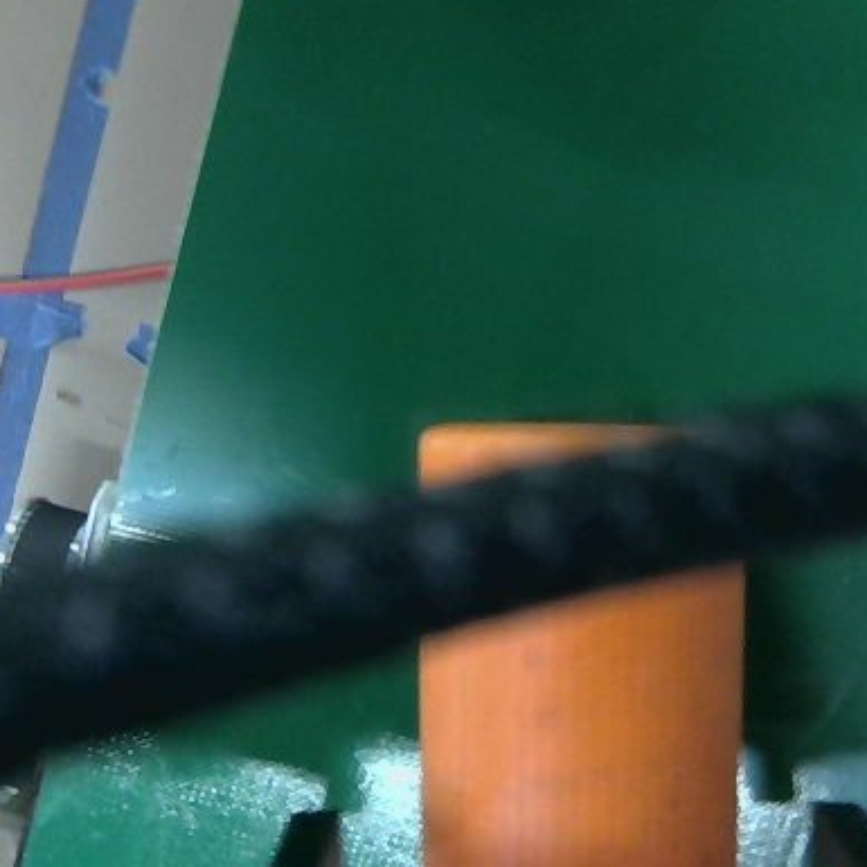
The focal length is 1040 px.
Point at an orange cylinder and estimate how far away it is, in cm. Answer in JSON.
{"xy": [577, 717], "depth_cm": 13.2}
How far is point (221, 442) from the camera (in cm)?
16.5
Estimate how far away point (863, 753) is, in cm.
17.1
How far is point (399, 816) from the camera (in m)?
0.17
